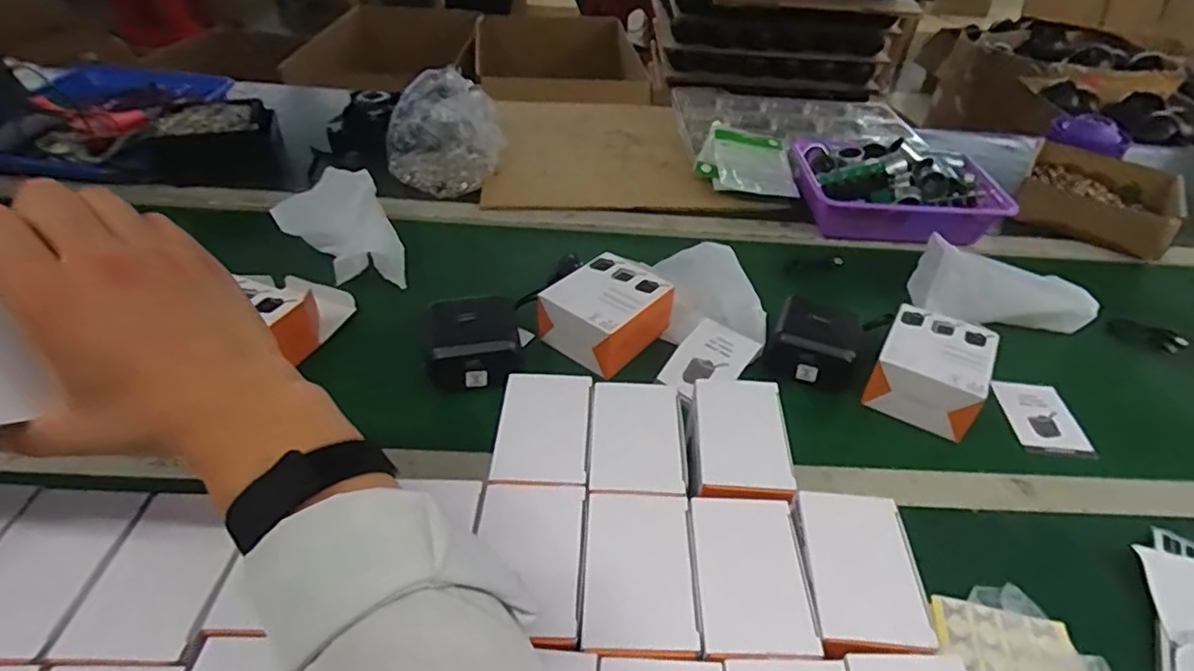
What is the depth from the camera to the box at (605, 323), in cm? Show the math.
Edge pixels: (559, 352), (652, 271)
True size parallel to the image plane ~ 13.3 cm
Apparent size = sqrt((652 - 559)**2 + (352 - 271)**2) = 123 px
Focal length ~ 620 px
Distance = focal length * true size / apparent size = 620 * 13.3 / 123 = 67.0 cm
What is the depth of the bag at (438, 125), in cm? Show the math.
Edge pixels: (445, 67), (445, 199)
True size parallel to the image plane ~ 19.7 cm
Apparent size = 199 - 67 = 132 px
Distance = focal length * true size / apparent size = 620 * 19.7 / 132 = 92.5 cm
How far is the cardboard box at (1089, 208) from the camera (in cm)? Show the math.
Edge pixels: (1026, 176), (1182, 225)
True size parallel to the image plane ~ 25.1 cm
Apparent size = sqrt((1182 - 1026)**2 + (225 - 176)**2) = 164 px
Distance = focal length * true size / apparent size = 620 * 25.1 / 164 = 94.9 cm
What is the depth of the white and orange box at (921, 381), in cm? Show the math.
Edge pixels: (955, 319), (912, 425)
True size parallel to the image plane ~ 11.8 cm
Apparent size = sqrt((955 - 912)**2 + (425 - 319)**2) = 114 px
Distance = focal length * true size / apparent size = 620 * 11.8 / 114 = 64.2 cm
